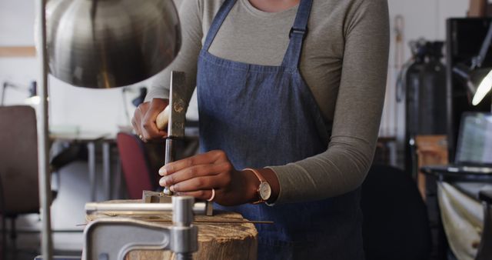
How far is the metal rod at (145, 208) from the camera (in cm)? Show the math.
Opposite edges: (84, 207), (206, 207)
Real span: about 16.6 cm
Span in the image = 206 - 84 = 122 px
Focal length: about 1070 px
Depth = focal length * real span / span in the image = 1070 * 16.6 / 122 = 145.6 cm
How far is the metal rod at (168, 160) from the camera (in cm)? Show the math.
Opposite edges: (170, 137), (167, 195)
Real span: about 10.6 cm
Span in the image = sqrt((170 - 167)^2 + (195 - 137)^2) = 58 px
Depth = focal length * real span / span in the image = 1070 * 10.6 / 58 = 195.6 cm
